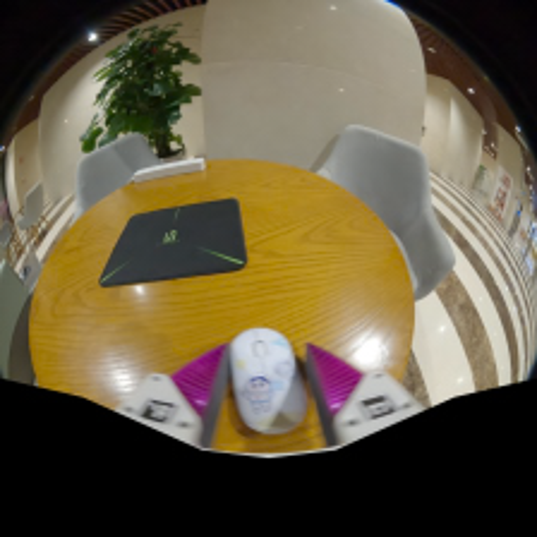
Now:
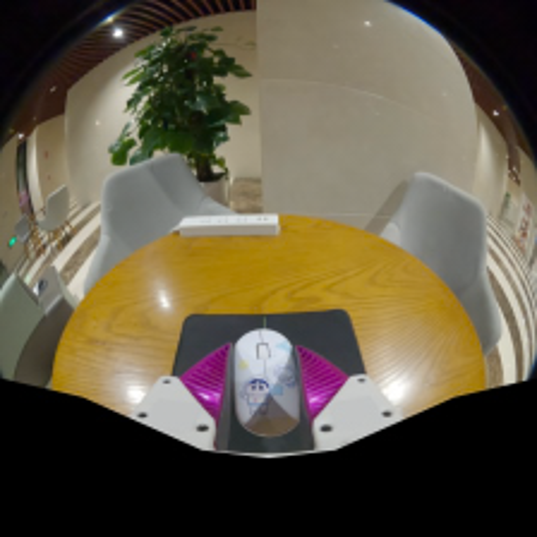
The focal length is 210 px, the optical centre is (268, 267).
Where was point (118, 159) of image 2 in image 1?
[88, 146]
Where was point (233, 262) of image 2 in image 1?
[168, 188]
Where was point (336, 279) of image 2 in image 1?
[238, 186]
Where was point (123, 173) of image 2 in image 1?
[93, 155]
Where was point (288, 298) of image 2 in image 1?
[199, 198]
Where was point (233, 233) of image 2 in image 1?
[171, 174]
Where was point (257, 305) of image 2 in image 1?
[177, 204]
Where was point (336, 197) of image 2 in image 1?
[272, 153]
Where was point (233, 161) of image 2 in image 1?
[190, 139]
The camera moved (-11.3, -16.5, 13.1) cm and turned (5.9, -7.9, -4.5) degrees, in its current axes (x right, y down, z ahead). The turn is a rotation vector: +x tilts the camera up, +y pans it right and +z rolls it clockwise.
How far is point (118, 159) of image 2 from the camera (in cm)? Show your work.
In image 1: (88, 146)
Lens distortion: too large to triangulate
Depth ≈ 114.9 cm
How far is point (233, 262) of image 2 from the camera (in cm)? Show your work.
In image 1: (168, 188)
Lens distortion: too large to triangulate
Depth ≈ 40.2 cm
